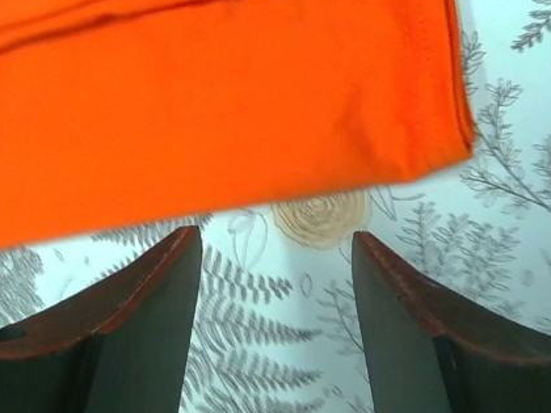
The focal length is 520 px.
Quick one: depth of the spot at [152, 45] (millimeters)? 210 mm.
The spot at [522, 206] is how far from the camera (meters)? 0.188 m.
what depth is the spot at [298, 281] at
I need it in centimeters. 21.4 cm.
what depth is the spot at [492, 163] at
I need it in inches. 7.4 in.
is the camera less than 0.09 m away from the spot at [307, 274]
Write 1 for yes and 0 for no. 0
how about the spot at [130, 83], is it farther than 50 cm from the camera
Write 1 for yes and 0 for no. 0
